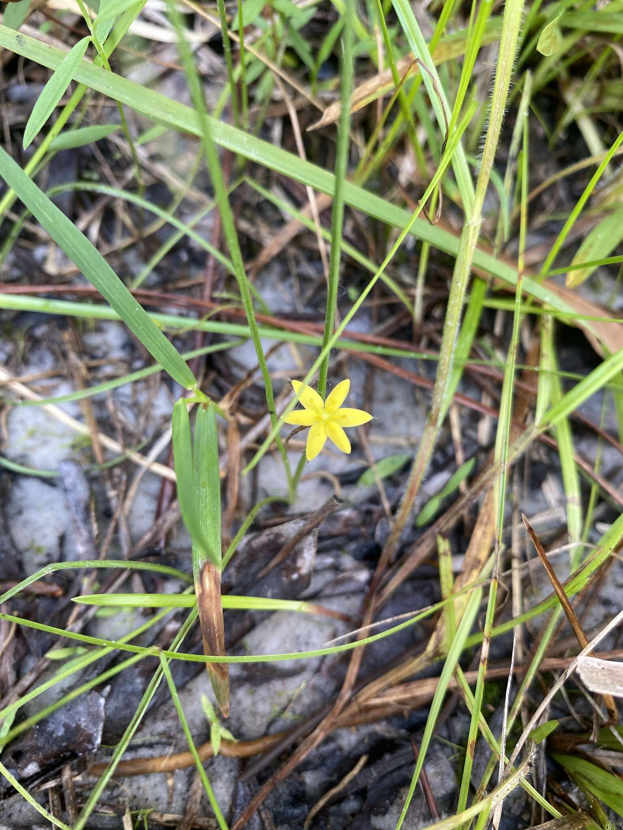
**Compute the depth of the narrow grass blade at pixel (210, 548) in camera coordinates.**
0.127 m.

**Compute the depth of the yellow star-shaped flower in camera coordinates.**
0.141 m.

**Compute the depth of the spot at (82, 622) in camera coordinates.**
0.168 m.

